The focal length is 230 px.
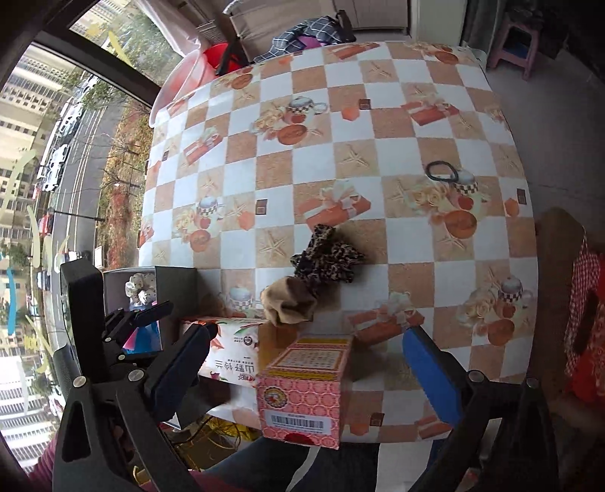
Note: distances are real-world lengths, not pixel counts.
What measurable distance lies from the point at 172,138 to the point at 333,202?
419mm

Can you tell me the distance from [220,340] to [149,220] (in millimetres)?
336

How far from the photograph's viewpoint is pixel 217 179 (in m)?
0.39

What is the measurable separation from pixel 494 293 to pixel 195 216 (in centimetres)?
51.4

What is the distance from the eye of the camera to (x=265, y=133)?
14.30 inches

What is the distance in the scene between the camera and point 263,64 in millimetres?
361

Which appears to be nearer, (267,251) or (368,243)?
(368,243)

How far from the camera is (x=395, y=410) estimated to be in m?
0.28

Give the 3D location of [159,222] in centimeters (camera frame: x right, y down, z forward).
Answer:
(-31.1, -7.7, 42.5)

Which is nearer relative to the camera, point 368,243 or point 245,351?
point 245,351

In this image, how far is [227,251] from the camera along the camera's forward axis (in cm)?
37.1

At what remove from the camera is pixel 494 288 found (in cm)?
25.2

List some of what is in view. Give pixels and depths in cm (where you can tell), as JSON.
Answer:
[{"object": "pink basin", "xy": [178, 87]}, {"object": "sock", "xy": [289, 301], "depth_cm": 27.1}, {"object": "pink carton", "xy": [306, 386], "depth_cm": 17.3}, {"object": "tissue pack", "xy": [231, 363], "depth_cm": 28.6}]

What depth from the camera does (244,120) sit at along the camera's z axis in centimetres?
37.7

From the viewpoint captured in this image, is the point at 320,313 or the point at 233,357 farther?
the point at 320,313

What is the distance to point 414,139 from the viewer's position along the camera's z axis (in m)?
0.29

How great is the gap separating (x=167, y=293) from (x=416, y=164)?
42.2 centimetres

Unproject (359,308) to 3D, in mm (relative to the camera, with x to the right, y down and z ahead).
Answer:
(74, 68, 309)
